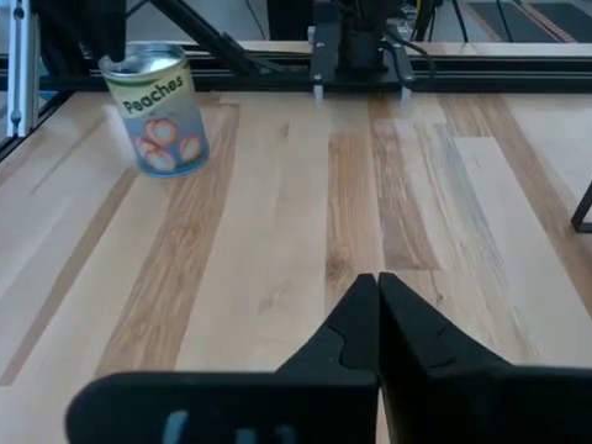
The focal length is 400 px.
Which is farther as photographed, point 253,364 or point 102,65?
point 102,65

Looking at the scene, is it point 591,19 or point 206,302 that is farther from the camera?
point 591,19

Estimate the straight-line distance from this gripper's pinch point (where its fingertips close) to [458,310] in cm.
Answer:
18.1

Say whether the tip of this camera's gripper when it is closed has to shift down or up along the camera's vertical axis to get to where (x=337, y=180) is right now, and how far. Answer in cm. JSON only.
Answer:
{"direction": "up", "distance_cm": 5.7}

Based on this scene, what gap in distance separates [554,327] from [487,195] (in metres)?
0.136

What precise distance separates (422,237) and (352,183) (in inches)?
3.49

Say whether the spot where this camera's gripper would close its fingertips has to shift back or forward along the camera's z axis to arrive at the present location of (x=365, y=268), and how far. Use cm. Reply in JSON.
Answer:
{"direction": "forward", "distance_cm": 18.5}

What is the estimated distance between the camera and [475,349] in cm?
6.3

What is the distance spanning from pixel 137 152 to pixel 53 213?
8.7 cm

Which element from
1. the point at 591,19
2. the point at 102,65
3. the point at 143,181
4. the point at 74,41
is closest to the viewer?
the point at 102,65

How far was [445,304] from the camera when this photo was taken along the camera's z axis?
0.264m

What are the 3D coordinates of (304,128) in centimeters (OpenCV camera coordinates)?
(1.0, -10.2, 44.3)

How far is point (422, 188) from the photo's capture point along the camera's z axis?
0.357 metres

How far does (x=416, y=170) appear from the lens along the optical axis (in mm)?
376

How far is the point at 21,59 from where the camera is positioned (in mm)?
453

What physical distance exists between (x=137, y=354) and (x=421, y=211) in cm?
23.7

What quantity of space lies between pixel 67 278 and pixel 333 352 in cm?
29.6

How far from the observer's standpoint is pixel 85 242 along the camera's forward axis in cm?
33.0

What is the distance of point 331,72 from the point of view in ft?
1.607

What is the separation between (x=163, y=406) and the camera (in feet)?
0.118

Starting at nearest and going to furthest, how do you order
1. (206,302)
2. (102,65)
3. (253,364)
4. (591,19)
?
1. (253,364)
2. (206,302)
3. (102,65)
4. (591,19)

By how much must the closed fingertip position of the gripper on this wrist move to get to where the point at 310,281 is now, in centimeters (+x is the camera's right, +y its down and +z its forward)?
(-1.0, 2.4, 17.9)

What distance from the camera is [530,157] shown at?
38.4 cm

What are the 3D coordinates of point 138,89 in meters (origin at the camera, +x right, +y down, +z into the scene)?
(-0.126, -0.107, 0.334)

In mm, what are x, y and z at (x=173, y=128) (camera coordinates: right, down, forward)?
(-107, -82, 364)

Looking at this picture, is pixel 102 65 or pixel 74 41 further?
pixel 74 41

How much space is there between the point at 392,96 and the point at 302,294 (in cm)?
31.6
